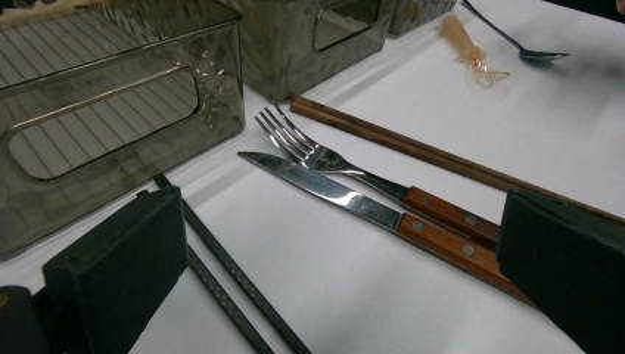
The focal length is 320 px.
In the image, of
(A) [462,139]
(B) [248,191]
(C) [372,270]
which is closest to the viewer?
(C) [372,270]

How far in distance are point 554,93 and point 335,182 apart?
0.826ft

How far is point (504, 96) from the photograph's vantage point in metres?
0.29

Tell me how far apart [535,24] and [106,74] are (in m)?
0.48

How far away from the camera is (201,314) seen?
14.1 cm

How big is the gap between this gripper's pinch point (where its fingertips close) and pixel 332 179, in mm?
84

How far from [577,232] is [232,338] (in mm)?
128

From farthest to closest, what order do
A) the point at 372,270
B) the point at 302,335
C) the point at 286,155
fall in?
1. the point at 286,155
2. the point at 372,270
3. the point at 302,335

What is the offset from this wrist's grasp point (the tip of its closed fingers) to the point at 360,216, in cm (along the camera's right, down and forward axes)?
(1.7, 1.5, 6.7)

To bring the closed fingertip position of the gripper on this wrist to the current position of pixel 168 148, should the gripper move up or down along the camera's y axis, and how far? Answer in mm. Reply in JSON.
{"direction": "up", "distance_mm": 24}

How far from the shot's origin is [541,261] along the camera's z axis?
0.227 feet

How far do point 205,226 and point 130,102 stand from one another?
124mm

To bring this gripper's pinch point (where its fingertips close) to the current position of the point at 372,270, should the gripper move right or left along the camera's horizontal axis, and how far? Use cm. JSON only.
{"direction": "right", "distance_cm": 2.1}

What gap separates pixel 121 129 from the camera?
0.21m

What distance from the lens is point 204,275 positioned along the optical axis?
0.498ft

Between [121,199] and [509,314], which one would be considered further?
[121,199]

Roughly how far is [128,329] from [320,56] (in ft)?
0.73

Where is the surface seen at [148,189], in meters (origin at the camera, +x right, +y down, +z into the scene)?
(-0.094, 0.007, 0.181)

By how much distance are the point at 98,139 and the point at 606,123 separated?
0.40m

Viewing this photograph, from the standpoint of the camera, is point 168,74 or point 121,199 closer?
point 168,74

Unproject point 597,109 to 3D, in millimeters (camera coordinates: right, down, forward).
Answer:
(258, -61, 287)

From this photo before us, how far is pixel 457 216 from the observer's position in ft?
0.59

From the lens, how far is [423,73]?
0.977 feet

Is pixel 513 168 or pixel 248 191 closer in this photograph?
pixel 248 191

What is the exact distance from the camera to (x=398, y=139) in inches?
8.90

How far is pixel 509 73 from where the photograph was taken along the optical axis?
1.030ft

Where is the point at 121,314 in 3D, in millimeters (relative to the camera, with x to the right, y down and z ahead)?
(-38, 28, 64)
